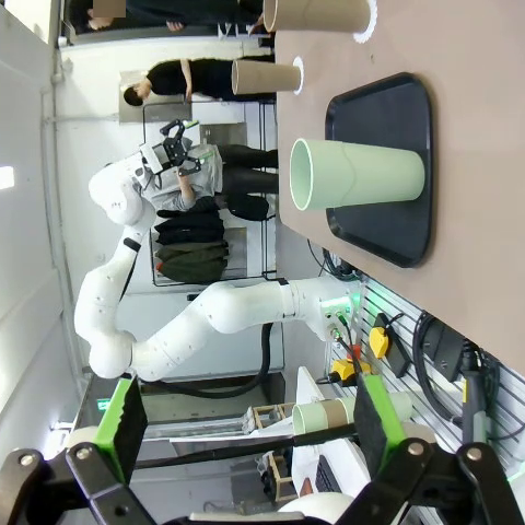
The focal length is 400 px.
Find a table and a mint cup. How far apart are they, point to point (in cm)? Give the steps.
Table: at (522, 164), depth ≈ 29.5 cm
Mint cup: at (358, 176), depth ≈ 43.5 cm
Offset in the image plane ≈ 12.7 cm
Depth offset = 43.5 - 29.5 = 14.0 cm
Distance = √(offset in the image plane² + depth offset²) = √(12.7² + 14.0²) = 18.9 cm
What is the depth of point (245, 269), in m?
4.720
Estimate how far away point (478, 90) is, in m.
0.333
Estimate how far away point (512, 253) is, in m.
0.323
